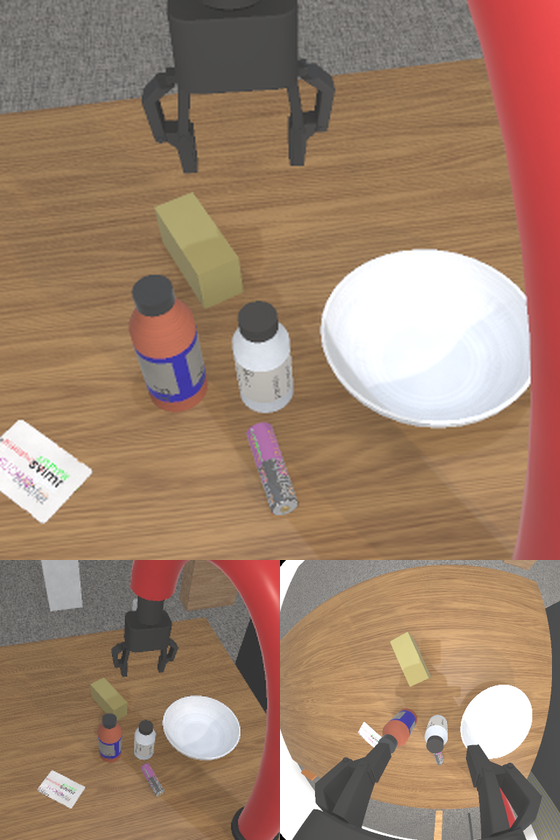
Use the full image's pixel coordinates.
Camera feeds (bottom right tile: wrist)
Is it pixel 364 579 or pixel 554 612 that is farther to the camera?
pixel 364 579

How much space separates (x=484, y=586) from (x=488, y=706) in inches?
12.18

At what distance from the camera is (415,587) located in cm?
23.8

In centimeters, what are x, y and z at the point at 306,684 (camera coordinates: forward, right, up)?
(37.2, -45.4, 6.0)

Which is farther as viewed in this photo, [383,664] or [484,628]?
[383,664]

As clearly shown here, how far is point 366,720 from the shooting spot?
0.340 meters

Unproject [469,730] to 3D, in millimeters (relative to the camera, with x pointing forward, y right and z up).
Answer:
(275, 112, -70)

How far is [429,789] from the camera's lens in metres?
0.363

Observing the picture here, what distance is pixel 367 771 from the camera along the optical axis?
2.70 inches

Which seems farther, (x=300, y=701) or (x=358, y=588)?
(x=300, y=701)

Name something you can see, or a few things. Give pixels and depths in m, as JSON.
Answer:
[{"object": "block", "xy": [410, 659], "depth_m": 0.235}, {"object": "card", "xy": [369, 734], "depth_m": 0.349}, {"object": "battery", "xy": [439, 758], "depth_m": 0.302}, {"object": "bowl", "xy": [497, 720], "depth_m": 0.269}, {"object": "bottle", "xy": [436, 733], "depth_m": 0.220}]

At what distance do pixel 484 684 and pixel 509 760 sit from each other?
0.253 m

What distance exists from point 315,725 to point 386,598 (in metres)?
0.522

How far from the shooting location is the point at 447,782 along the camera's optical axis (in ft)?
1.123

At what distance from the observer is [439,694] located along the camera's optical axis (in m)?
0.286

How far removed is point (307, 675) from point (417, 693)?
44.8 cm

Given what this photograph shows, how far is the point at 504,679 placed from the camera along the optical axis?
0.249 meters

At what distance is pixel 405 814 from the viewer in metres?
1.814
